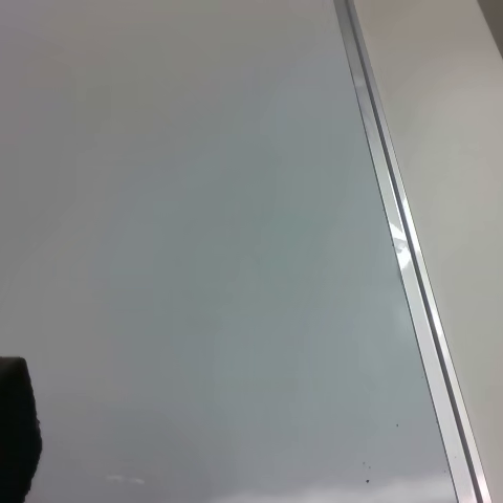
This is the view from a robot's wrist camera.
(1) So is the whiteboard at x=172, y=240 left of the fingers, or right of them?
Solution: left
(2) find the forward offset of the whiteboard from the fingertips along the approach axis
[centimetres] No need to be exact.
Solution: 31
